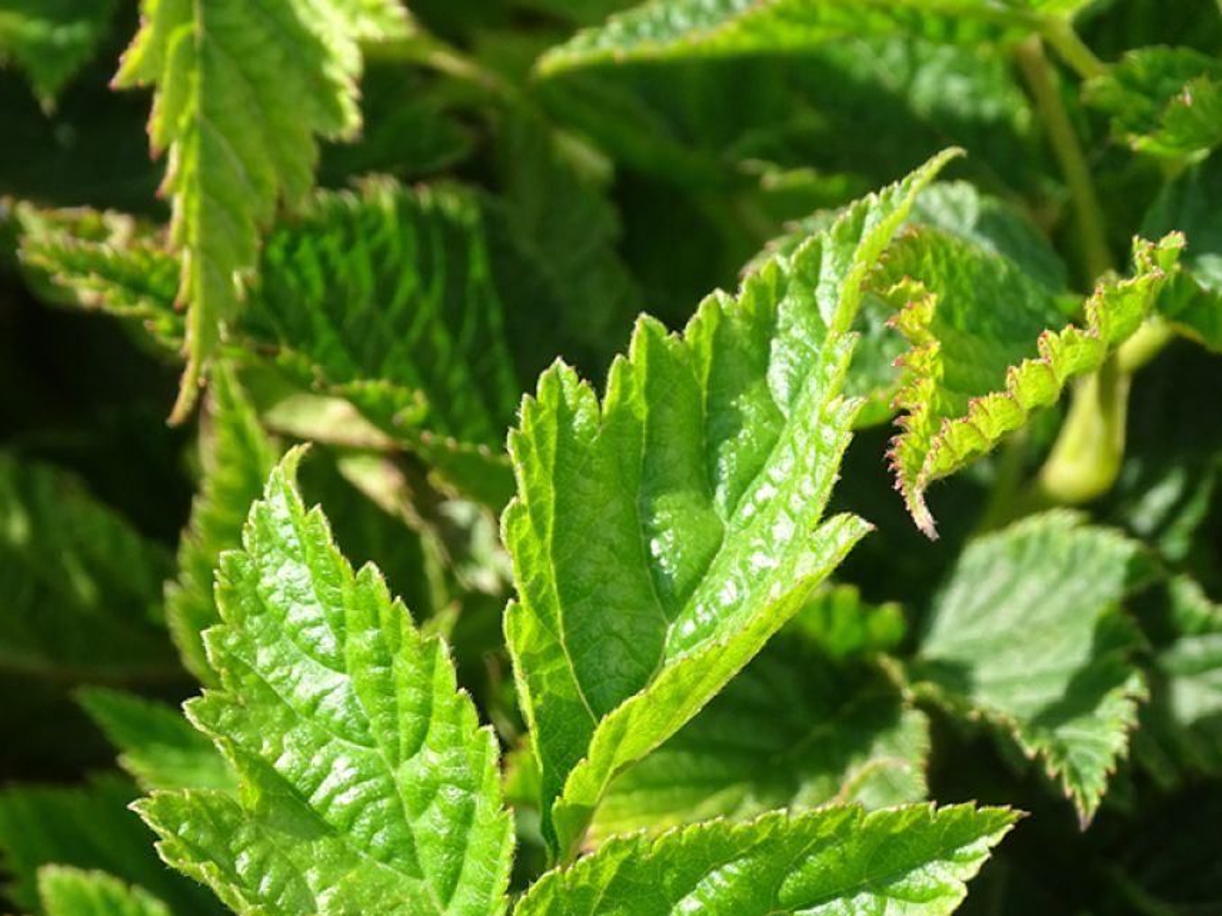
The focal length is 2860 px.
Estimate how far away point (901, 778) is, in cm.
26.2
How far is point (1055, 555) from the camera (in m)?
0.279
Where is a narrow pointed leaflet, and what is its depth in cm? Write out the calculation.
Location: (685, 510)
Endpoints: (543, 820), (942, 155)
Size in pixels = sqrt((942 - 543)^2 + (820 - 155)^2) = 776 px
True size: about 6.0 cm
Depth = focal length * true size / size in pixels = 2860 * 6.0 / 776 = 22.1 cm
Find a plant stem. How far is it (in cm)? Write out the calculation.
Location: (1066, 156)
Endpoints: (1028, 42), (1108, 272)
Size in pixels = sqrt((1108 - 1028)^2 + (272 - 42)^2) = 244 px
True size: about 2.3 cm
Depth = focal length * true size / size in pixels = 2860 * 2.3 / 244 = 27.0 cm
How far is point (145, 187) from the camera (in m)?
0.327
